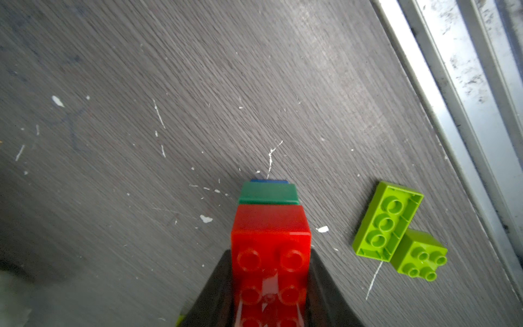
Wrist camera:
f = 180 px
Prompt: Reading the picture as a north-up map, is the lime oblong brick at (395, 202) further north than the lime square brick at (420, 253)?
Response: yes

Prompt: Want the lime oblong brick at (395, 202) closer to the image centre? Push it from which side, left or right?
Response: right

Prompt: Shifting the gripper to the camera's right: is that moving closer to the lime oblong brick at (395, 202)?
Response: yes

